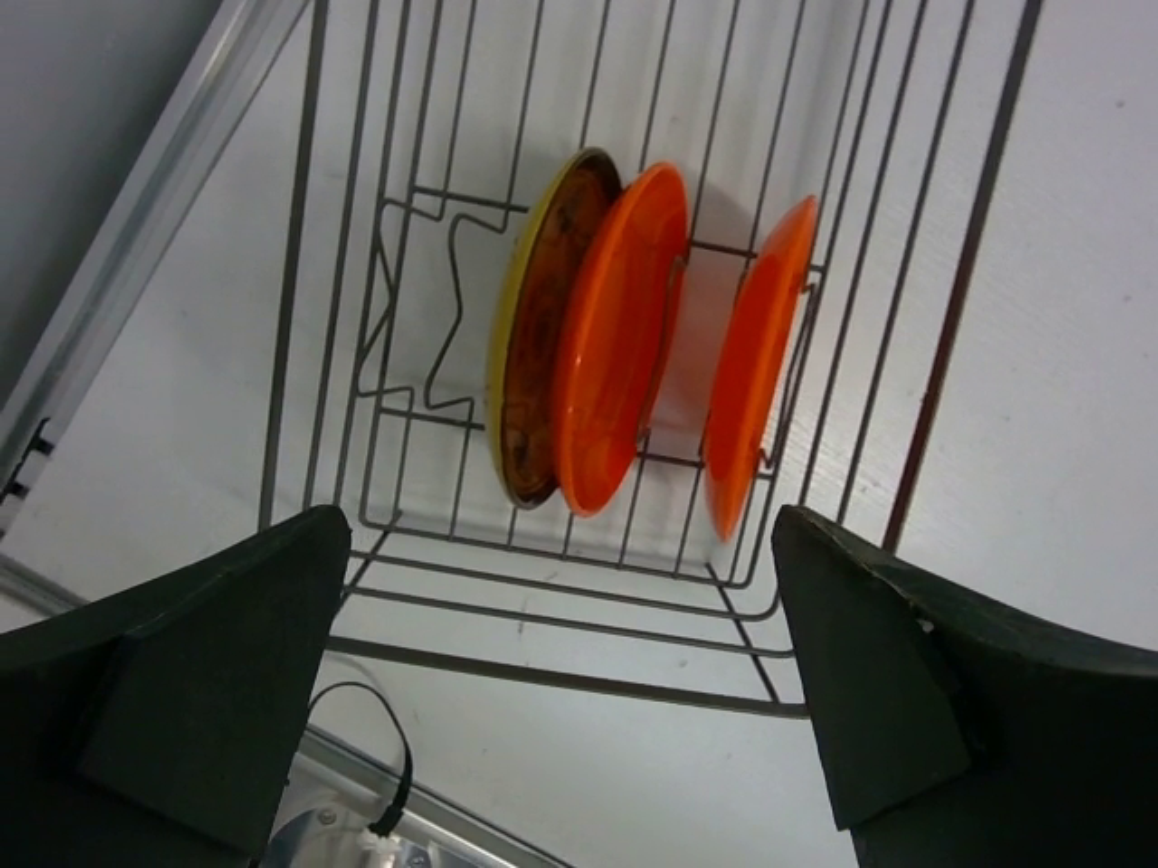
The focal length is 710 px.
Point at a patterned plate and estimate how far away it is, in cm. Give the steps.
Position in the image: (529, 344)
Endpoints: (504, 493), (579, 152)
Size in the image = √((579 - 504)² + (493 - 152)²) = 349 px
Actual size ≈ 12.9 cm
Depth = focal length · actual size / size in the image = 710 · 12.9 / 349 = 26.2 cm
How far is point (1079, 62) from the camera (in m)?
0.360
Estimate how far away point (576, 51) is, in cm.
34.5
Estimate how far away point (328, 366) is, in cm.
36.7
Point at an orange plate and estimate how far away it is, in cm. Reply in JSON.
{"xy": [616, 362], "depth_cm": 26.8}
